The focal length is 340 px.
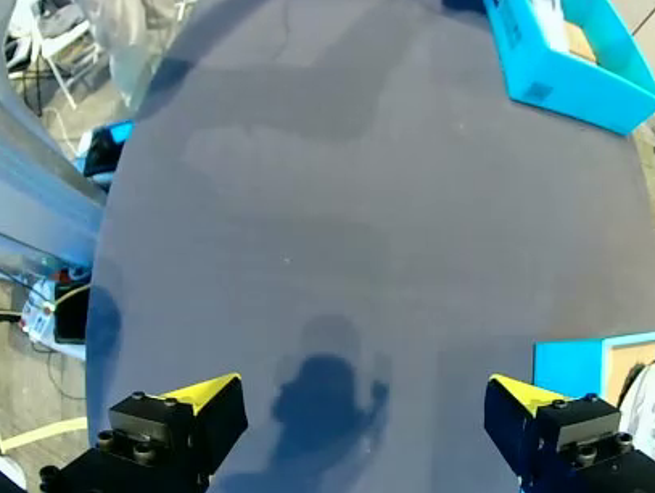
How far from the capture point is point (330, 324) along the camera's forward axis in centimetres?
40.4

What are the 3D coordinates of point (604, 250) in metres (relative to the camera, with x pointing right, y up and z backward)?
(0.447, -0.003, -0.417)

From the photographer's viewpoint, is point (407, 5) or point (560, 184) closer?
point (560, 184)

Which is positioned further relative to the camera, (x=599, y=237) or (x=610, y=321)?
(x=599, y=237)

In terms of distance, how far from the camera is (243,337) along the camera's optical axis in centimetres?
40.2

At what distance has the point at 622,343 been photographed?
0.252m

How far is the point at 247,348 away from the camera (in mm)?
398

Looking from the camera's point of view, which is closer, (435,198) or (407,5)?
(435,198)

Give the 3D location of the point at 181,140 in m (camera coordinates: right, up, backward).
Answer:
(-0.231, 0.163, -0.476)

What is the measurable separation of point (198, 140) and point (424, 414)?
495 millimetres

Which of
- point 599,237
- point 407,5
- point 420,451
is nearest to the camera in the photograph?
point 420,451

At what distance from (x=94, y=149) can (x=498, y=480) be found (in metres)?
1.386

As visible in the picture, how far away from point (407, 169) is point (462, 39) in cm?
33.5

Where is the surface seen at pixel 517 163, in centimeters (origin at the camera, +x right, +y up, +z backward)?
(29.1, 13.2, -45.5)

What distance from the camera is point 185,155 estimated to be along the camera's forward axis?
0.468m

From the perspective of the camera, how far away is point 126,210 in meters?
0.450

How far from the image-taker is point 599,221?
16.92 inches

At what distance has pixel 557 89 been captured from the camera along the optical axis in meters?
0.426

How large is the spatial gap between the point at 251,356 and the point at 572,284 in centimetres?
46.3

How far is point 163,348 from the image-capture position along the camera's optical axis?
39.9cm

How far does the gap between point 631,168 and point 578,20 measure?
0.437 m

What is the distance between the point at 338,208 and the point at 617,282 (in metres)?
0.470

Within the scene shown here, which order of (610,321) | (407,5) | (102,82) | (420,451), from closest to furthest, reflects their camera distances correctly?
(420,451), (610,321), (407,5), (102,82)
